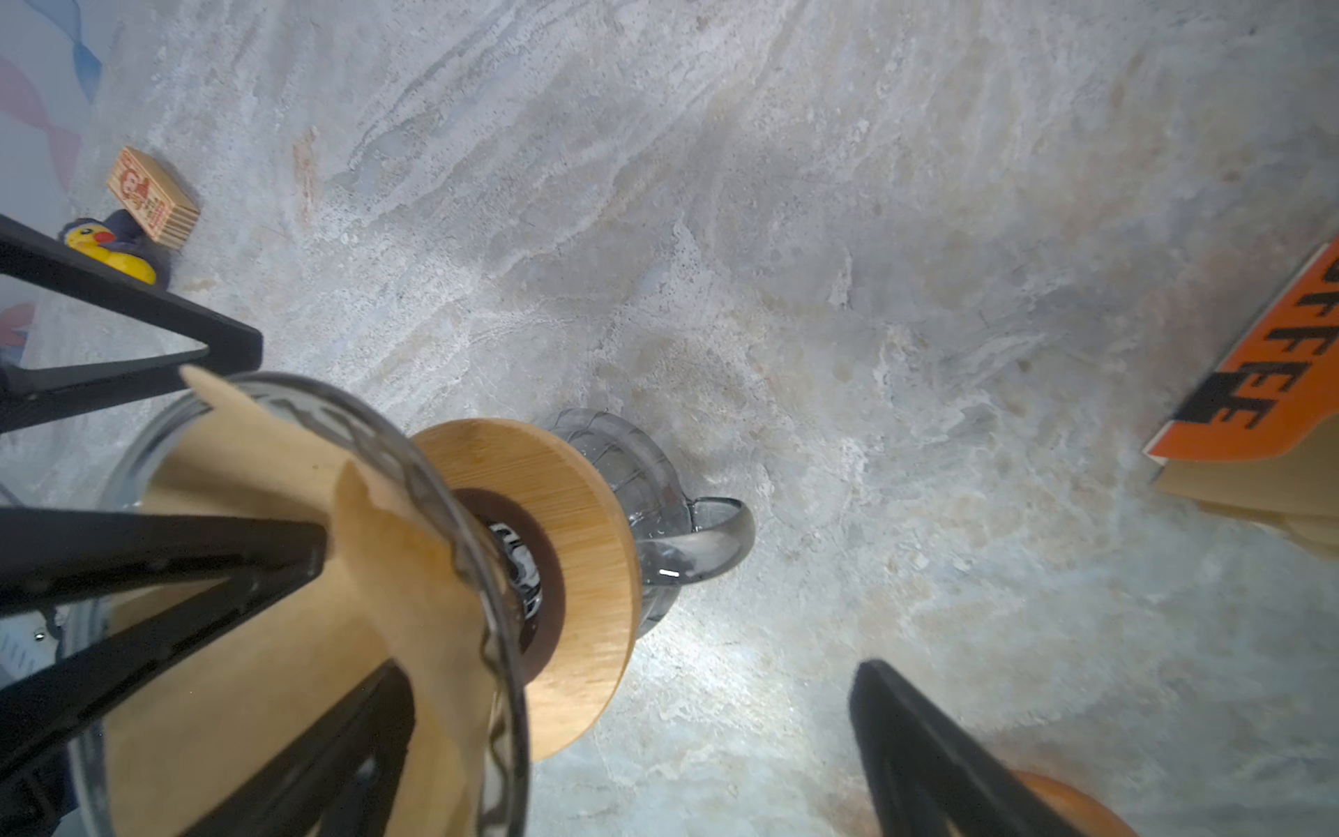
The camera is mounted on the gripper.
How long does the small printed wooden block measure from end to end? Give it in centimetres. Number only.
6.6
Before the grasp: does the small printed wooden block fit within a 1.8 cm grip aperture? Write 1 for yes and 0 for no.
0
